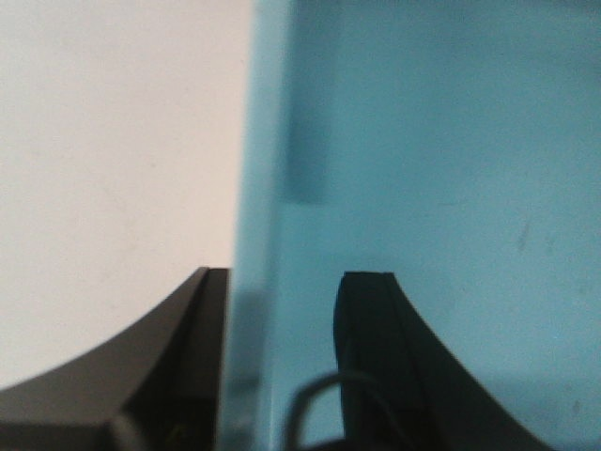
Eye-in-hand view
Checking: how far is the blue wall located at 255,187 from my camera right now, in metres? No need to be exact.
0.21 metres

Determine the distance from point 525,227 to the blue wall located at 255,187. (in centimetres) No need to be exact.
12 centimetres

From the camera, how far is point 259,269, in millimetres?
201 millimetres

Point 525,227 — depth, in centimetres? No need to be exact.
20 centimetres

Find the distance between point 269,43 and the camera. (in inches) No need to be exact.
8 inches

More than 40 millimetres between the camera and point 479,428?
yes

